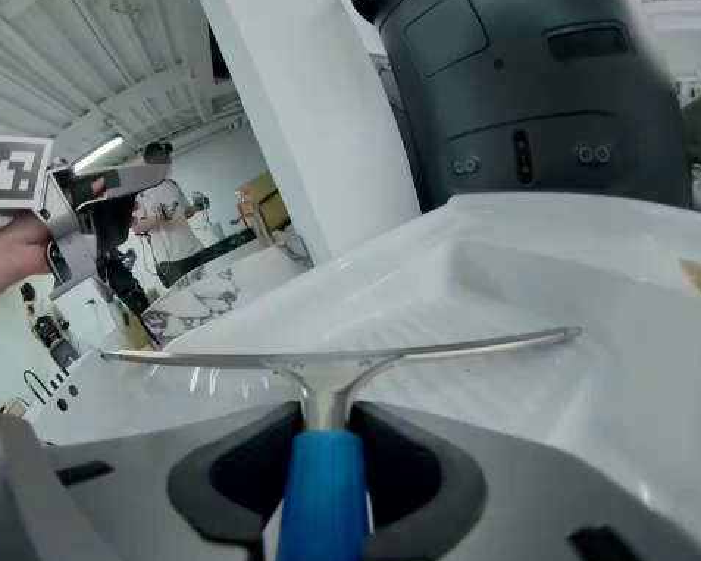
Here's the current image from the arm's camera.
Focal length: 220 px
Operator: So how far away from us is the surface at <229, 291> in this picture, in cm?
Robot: 48.7
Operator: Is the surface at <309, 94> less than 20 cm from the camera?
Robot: no
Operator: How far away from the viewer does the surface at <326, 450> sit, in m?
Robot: 0.075
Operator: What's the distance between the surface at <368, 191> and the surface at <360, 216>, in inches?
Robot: 2.0
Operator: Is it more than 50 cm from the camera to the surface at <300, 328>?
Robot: no
